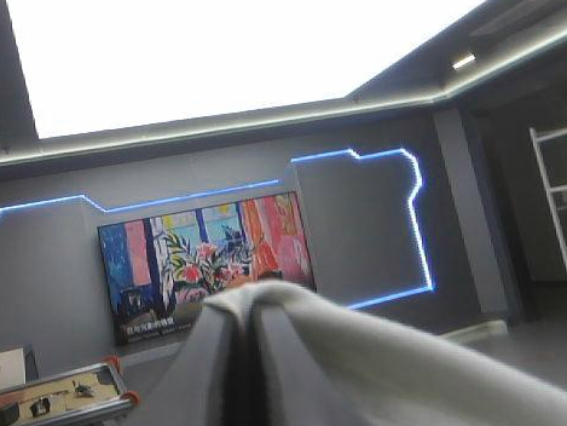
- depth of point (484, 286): 4.95 meters
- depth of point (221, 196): 4.39 meters
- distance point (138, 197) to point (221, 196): 0.61 meters
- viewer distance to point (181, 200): 4.31 meters
